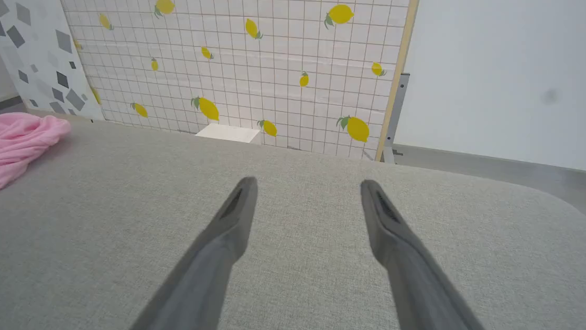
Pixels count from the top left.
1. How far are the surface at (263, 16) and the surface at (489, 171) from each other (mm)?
1044mm
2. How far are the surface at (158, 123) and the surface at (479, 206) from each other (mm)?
1171mm
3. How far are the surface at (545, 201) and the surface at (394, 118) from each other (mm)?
683mm
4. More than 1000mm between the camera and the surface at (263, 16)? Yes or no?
no
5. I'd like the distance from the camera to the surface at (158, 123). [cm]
113cm
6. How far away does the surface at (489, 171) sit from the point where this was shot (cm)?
103cm
